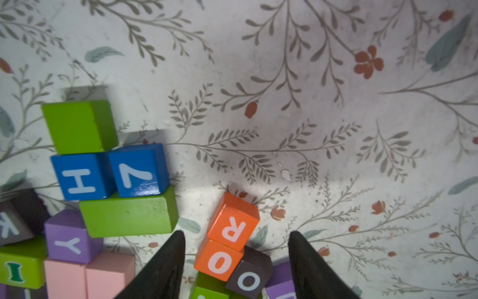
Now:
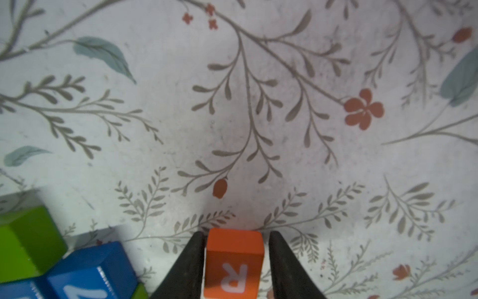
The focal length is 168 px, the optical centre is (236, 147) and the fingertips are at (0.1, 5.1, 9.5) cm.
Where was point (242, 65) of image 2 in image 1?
[286, 9]
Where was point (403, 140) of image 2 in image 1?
[394, 93]
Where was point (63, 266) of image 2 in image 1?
[119, 150]
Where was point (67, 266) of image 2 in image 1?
[124, 150]
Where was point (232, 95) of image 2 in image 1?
[274, 33]
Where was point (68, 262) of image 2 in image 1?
[122, 149]
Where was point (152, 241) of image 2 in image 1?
[189, 147]
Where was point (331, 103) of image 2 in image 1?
[346, 53]
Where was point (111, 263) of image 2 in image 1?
[158, 154]
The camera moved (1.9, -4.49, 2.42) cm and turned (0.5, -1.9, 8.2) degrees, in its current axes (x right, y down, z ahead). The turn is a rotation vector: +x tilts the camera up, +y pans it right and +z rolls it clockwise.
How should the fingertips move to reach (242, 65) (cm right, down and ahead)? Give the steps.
In image 1: (286, 9)
Lens distortion: small, but non-square pixels can throw off triangulation
Depth ≈ 7.5 cm
Right of the camera ≈ 0.3 cm
Down from the camera ≈ -3.5 cm
From the fingertips = (right, down, depth) - fingertips = (0.3, -3.5, 7.5) - (0.1, 5.1, 9.5) = (0.2, -8.6, -2.0) cm
Between the fingers? no
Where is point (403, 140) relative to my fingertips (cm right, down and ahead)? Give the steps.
In image 1: (394, 93)
Lens distortion: small
Without the rotation = (394, 93) rotated by (-0.5, 1.9, -8.2) degrees = (395, 70)
Shift in y = 70 - 140 = -70 px
Pixels from centre = 70 - 147 = -77 px
Depth = (focal length × move down - pixels from centre × move ahead) / shift = (168 × (-4.49) - (-77) × 2.42) / (-70) = (-754.32 - (-186.34)) / (-70) = -567.98 / (-70) = 8.1 cm
Right of the camera = (x - centre x) × depth / focal length = (403 - 236) × 8.1 / 168 = 8.1 cm
Down from the camera = (y - centre y) × depth / focal length = (140 - 147) × 8.1 / 168 = -0.3 cm
From the fingertips = (right, down, depth) - fingertips = (8.1, -0.3, 8.1) - (0.1, 5.1, 9.5) = (8.0, -5.4, -1.4) cm
Between the fingers? no
